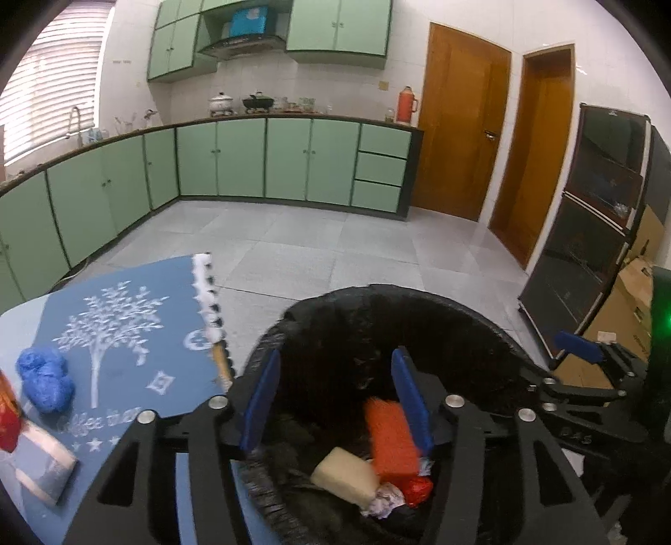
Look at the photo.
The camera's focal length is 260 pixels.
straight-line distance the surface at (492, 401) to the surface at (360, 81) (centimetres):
248
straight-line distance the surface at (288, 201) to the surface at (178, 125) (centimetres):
131
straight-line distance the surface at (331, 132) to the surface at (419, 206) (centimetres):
119
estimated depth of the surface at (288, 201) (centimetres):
201
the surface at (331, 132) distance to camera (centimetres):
164
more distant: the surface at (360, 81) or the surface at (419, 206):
surface at (419, 206)
